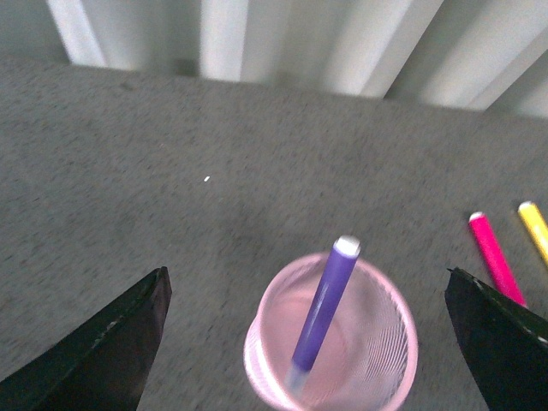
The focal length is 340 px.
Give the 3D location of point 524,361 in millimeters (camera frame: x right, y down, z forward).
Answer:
(54, 32, 73)

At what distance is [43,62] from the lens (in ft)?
1.193

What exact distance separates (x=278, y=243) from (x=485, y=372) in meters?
0.231

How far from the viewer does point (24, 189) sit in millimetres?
288

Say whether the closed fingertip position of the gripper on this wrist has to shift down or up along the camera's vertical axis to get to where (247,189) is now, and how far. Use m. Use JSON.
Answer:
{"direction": "up", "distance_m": 0.042}

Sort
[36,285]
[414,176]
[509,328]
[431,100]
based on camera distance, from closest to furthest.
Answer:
[509,328]
[36,285]
[414,176]
[431,100]

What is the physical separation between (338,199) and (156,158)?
185 millimetres

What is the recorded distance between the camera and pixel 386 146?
1.317 ft

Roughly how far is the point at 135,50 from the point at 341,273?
33.4 cm

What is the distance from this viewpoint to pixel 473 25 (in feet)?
1.224

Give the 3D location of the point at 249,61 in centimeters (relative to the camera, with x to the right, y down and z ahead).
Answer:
(-2.7, -16.7, 38.1)

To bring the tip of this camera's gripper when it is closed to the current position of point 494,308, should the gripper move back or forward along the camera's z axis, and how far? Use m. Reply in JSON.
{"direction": "back", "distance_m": 0.021}

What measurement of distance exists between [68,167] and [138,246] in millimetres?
103

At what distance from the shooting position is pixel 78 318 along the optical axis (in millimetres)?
247

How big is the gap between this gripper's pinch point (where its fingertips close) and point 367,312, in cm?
13.9

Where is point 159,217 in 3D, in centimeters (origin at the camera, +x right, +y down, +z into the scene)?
(-10.0, 0.6, 30.0)

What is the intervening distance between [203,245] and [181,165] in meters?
0.087

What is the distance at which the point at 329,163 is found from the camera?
37.0cm

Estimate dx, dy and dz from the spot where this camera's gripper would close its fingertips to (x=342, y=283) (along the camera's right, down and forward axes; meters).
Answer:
(0.028, 0.019, 0.084)

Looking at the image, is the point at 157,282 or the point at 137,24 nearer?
the point at 157,282

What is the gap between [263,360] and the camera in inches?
6.55

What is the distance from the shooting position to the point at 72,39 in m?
0.349

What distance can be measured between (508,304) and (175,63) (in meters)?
0.423

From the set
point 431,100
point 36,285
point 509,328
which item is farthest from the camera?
point 431,100

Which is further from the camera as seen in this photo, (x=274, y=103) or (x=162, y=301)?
(x=274, y=103)

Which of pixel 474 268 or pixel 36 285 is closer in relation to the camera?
pixel 36 285

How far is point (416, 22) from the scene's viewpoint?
34.4 cm
